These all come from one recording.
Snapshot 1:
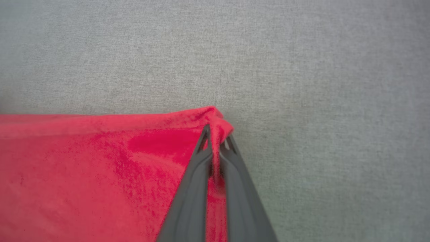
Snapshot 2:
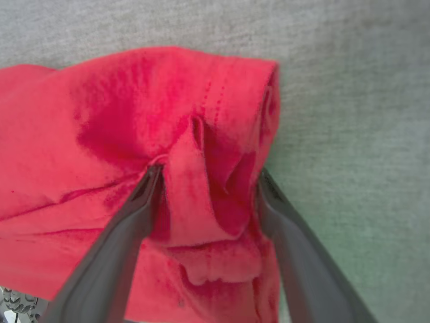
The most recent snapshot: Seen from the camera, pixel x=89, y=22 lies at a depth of 4.4 inches.
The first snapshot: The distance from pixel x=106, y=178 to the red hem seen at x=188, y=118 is 3.8 inches.
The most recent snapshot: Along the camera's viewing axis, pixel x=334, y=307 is 2.2 inches out.
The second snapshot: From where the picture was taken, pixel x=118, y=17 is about 4.2 inches away.
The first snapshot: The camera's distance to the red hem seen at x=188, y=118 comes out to 5.7 inches.
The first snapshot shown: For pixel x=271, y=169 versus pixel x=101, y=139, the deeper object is pixel x=101, y=139.
